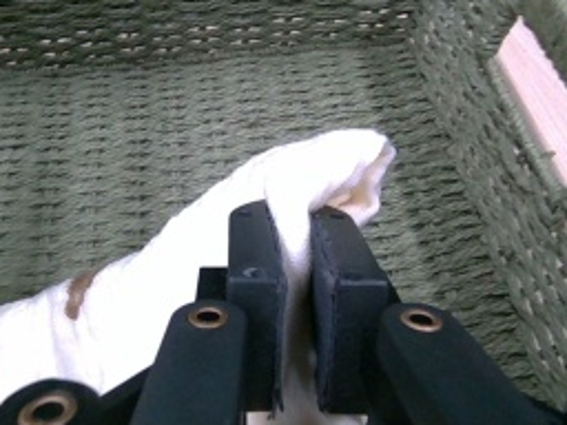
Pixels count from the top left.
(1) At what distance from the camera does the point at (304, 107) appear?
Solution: roughly 31.1 cm
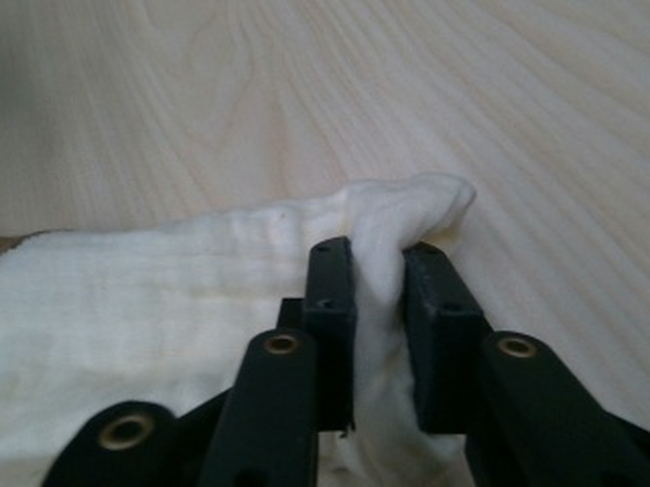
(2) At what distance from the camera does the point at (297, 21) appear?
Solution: roughly 16.6 cm
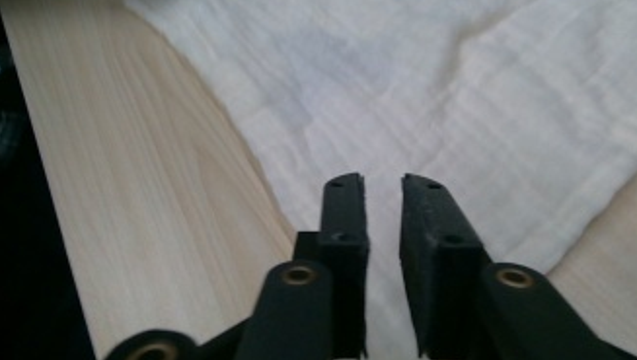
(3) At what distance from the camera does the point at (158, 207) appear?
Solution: roughly 18.6 cm
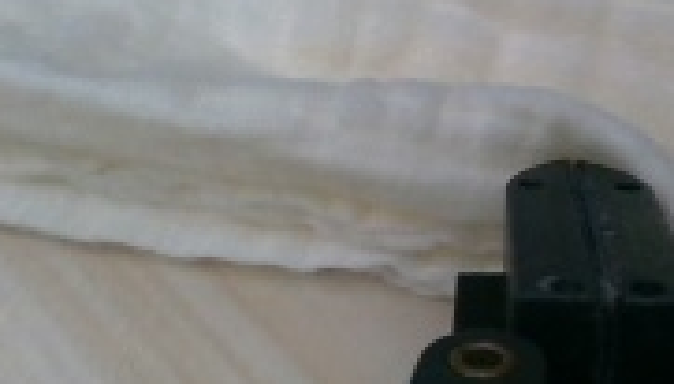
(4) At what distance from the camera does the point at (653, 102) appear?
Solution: roughly 10.2 cm
